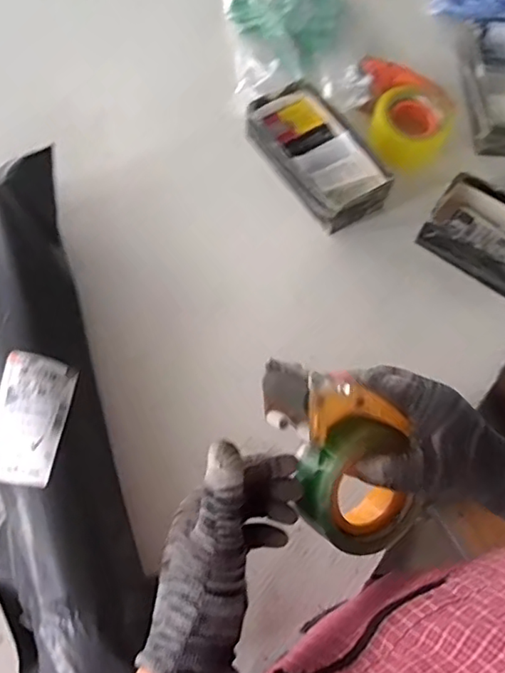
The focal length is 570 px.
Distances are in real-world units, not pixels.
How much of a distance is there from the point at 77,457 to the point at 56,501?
0.162 feet

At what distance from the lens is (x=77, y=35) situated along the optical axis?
99.5cm

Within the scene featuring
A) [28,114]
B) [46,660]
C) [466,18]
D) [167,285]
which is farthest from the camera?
[466,18]

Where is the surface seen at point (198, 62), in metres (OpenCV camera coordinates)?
(-0.089, -0.437, 0.963)

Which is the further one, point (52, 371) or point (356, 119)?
point (356, 119)

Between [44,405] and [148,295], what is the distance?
0.219 meters

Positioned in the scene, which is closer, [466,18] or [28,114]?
[28,114]

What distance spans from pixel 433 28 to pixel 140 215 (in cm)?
64.1

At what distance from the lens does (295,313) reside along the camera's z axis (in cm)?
78.2

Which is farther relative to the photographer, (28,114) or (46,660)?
(28,114)

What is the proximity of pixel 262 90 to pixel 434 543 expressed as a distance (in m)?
0.780

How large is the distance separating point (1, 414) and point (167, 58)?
676 mm

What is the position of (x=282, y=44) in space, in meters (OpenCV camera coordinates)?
(0.046, -0.458, 0.956)

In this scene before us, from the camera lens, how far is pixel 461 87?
0.946 meters

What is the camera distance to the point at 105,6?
102.9cm

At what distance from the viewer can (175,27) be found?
3.283 ft

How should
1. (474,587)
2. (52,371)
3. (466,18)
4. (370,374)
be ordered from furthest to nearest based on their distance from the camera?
(466,18) > (52,371) > (370,374) > (474,587)

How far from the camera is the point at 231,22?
38.96 inches

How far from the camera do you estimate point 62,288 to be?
0.658 meters

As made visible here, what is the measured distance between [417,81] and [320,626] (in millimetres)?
797

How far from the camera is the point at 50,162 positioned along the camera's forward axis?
74.7cm

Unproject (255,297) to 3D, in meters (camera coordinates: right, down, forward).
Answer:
(0.003, -0.049, 0.769)

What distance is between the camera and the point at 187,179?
0.844 metres
